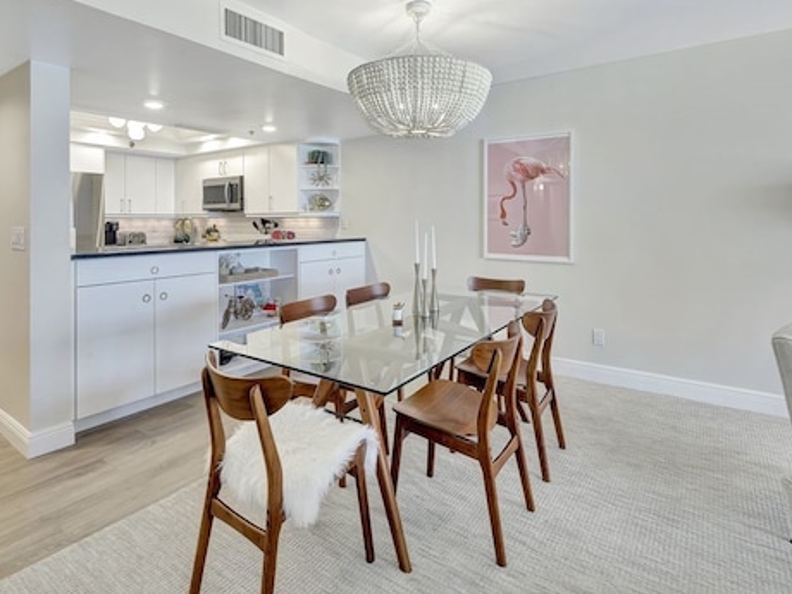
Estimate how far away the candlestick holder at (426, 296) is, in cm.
249.0
